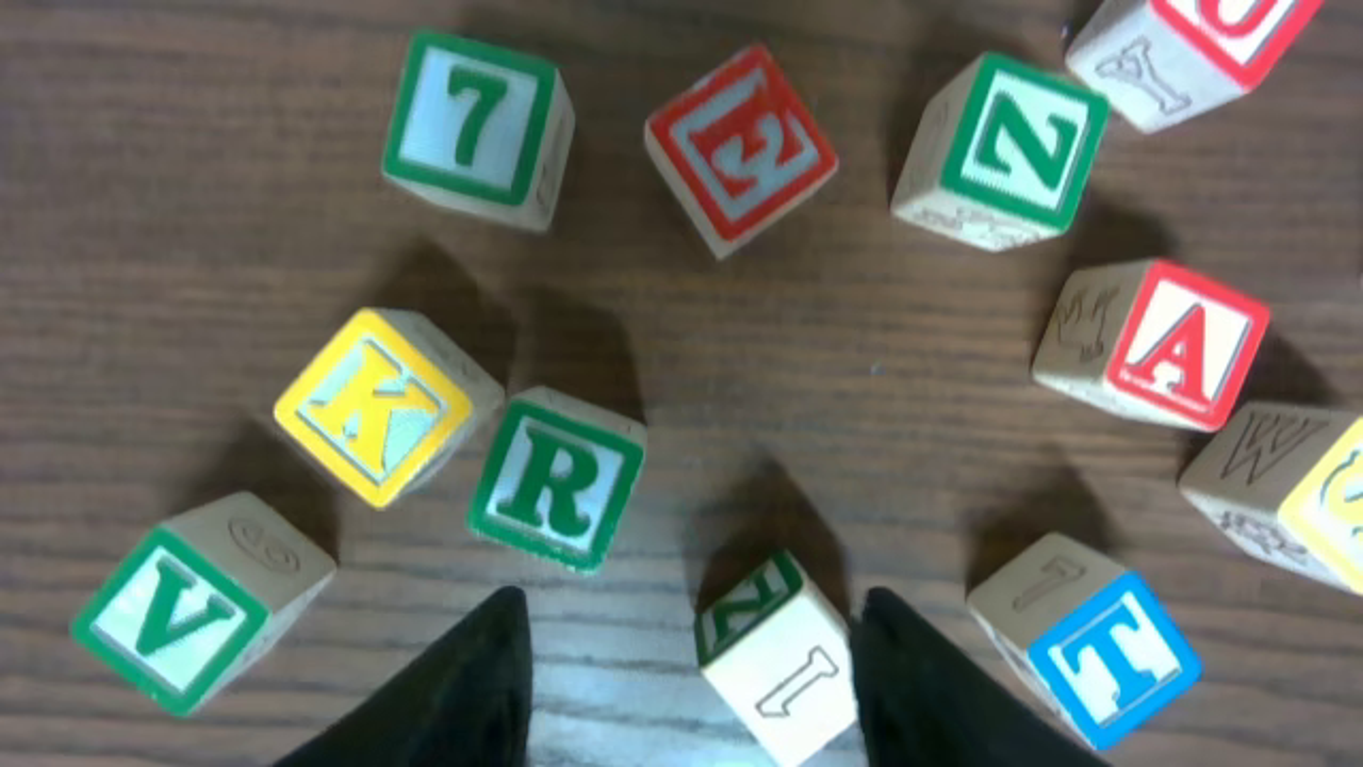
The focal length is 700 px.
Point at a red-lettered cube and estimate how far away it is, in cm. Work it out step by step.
Position in the image: (740, 150)
Edges: (697, 86), (782, 214)
Apparent size = √((782 - 697)² + (214 - 86)²) = 154 px
Actual size ≈ 3.0 cm
Depth = focal length × actual size / apparent size = 700 × 3.0 / 154 = 13.6 cm
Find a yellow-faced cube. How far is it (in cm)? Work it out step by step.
Position in the image: (390, 397)
Edges: (328, 467), (446, 338)
Apparent size = √((446 - 328)² + (467 - 338)²) = 175 px
Actual size ≈ 3.6 cm
Depth = focal length × actual size / apparent size = 700 × 3.6 / 175 = 14.4 cm
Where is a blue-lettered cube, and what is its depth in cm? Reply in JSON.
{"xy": [1080, 629], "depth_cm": 14.9}
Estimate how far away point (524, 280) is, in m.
0.17
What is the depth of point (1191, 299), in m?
0.14
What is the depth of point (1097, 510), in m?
0.18
